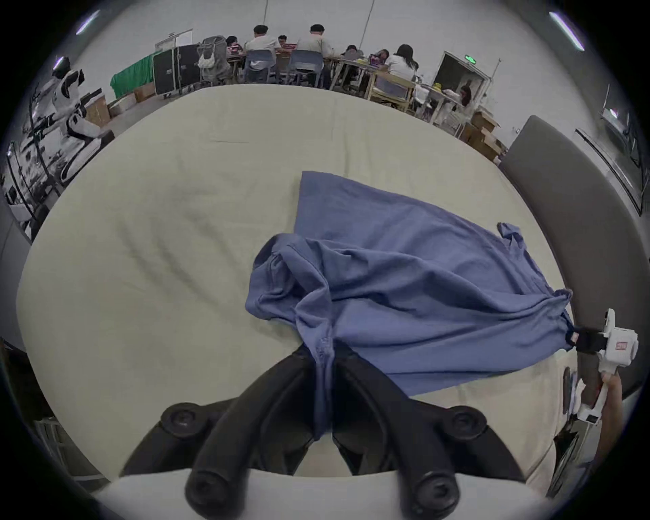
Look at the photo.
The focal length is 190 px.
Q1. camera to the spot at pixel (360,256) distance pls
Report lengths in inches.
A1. roughly 6.7 in

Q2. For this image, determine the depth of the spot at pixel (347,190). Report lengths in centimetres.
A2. roughly 25.2 cm

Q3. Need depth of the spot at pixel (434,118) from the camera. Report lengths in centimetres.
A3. roughly 198.0 cm

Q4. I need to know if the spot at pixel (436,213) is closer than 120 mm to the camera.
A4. no

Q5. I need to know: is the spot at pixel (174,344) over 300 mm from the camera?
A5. no

